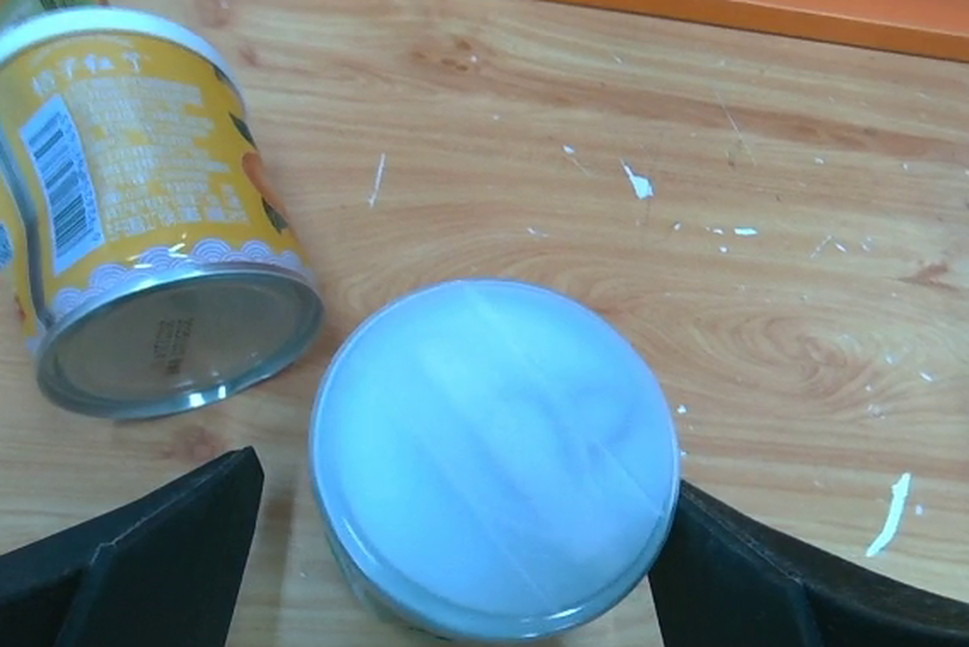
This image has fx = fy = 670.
[request] Say someone nudges the tipped yellow can at x=152, y=221 straight toward the middle of the picture. Would it slide right or left?
[reply] Right
[request] If objects are stored in an array ordered by image column, with index 0 at the left, which gets the last index: the tipped yellow can at x=152, y=221 or the upright white-lidded can at x=495, y=448?
[reply] The upright white-lidded can
